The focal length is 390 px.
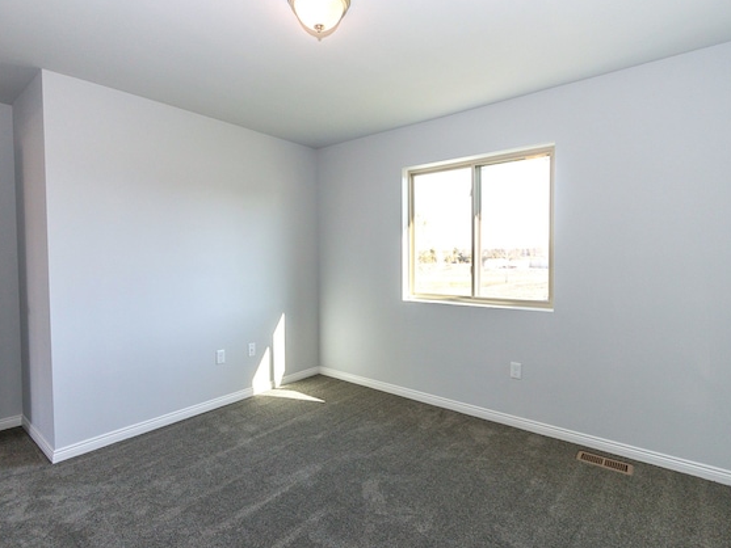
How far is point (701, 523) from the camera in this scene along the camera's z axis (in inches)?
76.8

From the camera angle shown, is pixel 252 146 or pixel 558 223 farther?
pixel 252 146

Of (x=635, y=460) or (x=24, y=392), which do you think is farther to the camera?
(x=24, y=392)

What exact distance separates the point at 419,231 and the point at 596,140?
5.37 feet

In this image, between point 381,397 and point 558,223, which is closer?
point 558,223

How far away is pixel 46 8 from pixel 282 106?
1.53 meters

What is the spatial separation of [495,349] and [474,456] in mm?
891

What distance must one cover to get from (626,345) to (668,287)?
1.47 ft

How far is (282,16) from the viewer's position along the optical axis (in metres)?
1.98

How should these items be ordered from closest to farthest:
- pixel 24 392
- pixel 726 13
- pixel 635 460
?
pixel 726 13
pixel 635 460
pixel 24 392

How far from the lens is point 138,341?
304 centimetres

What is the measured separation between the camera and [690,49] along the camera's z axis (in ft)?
7.53

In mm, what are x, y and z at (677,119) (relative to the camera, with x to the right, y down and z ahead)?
(1899, -937, 2377)

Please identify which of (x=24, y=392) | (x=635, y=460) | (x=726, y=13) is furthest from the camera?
(x=24, y=392)

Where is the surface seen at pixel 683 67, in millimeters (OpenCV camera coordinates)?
(1910, -1243, 2351)

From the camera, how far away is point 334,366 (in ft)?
14.5

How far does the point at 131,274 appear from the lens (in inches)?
118

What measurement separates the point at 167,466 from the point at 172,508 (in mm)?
496

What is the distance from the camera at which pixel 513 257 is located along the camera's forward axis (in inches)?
126

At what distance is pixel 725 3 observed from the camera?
1876 mm

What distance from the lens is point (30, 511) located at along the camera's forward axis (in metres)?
2.10

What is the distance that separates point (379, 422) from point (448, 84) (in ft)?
8.59

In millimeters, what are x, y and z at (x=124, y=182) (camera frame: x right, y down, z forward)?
(-1790, -676, 2936)
